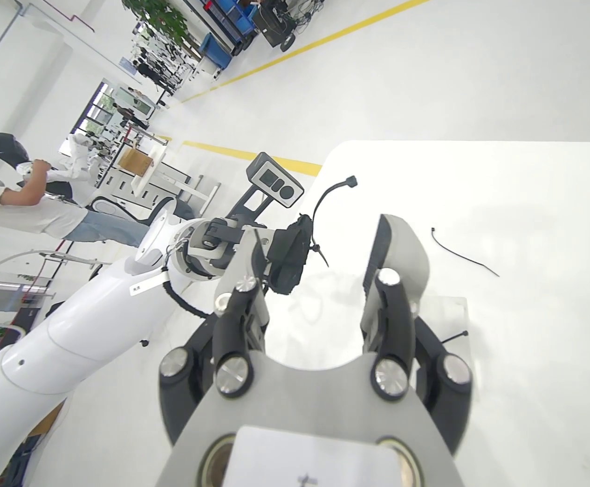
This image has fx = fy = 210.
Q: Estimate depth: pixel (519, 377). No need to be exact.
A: 196 millimeters
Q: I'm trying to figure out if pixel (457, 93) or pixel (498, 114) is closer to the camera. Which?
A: Pixel (498, 114)
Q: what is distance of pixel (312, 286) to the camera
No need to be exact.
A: 394 millimeters
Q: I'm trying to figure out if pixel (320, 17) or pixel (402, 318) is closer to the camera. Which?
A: Pixel (402, 318)
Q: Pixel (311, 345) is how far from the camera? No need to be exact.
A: 359 millimeters
